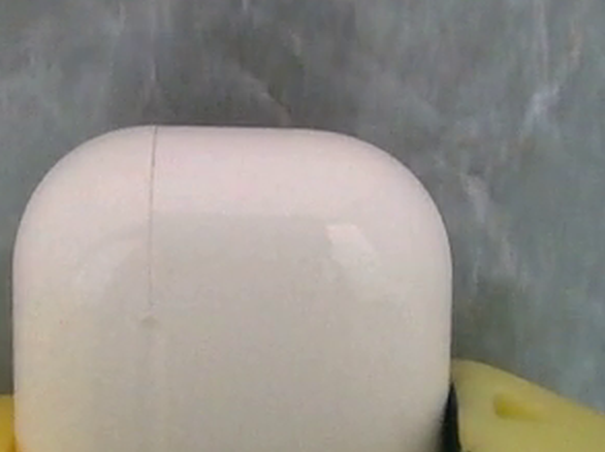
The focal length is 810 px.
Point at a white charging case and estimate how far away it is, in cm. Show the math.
Pixel: (232, 292)
Edge pixels: (15, 370), (447, 370)
Apparent size = 447 - 15 = 432 px
Real size ≈ 4.1 cm
Depth = focal length * real size / apparent size = 810 * 4.1 / 432 = 7.7 cm
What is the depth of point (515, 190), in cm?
9.3
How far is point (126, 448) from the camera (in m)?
0.073
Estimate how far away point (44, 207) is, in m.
0.077
